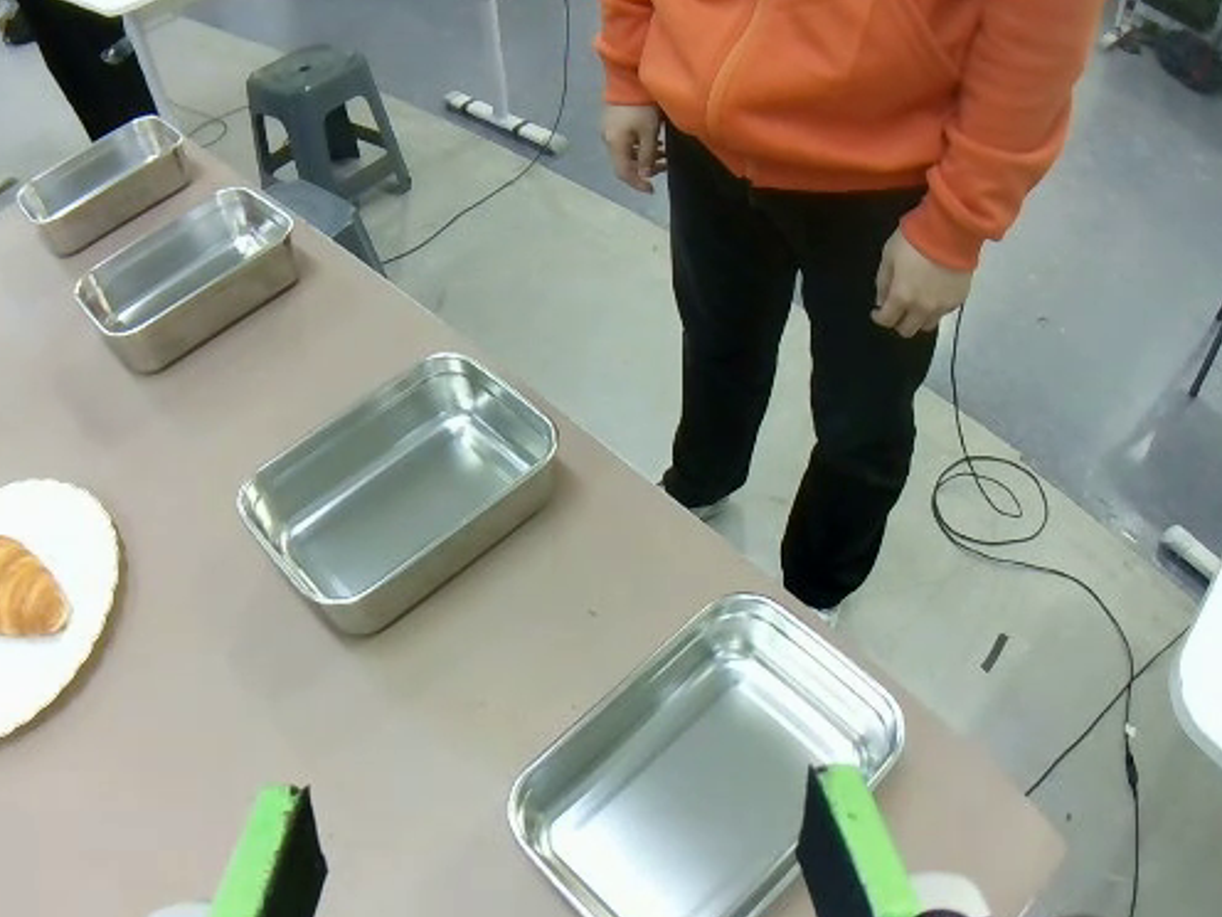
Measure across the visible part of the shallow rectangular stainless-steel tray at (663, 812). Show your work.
Actual span ≈ 18.4 cm
Opposite edges: (577, 907), (834, 649)
Span in the image = sqrt((834 - 577)^2 + (907 - 649)^2) = 364 px
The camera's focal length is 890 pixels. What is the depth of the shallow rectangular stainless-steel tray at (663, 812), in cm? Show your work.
Distance = focal length * actual span / span in the image = 890 * 18.4 / 364 = 45.0 cm
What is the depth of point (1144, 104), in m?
2.27
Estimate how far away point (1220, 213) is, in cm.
193.2
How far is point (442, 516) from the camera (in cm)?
57.7
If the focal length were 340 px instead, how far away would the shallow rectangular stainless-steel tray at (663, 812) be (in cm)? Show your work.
Distance = focal length * actual span / span in the image = 340 * 18.4 / 364 = 17.2 cm
